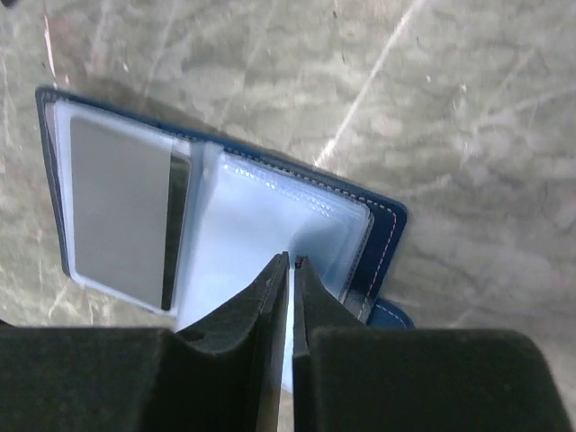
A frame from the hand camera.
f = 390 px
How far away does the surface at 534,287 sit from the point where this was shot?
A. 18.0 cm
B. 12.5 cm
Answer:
B
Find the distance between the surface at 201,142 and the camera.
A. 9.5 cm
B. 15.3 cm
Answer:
B
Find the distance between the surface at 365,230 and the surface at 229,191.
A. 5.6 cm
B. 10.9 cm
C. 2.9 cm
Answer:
A
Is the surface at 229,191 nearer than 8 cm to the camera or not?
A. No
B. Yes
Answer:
A
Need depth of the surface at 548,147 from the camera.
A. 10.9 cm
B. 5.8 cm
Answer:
A
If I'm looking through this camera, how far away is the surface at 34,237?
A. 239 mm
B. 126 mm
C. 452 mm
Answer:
A
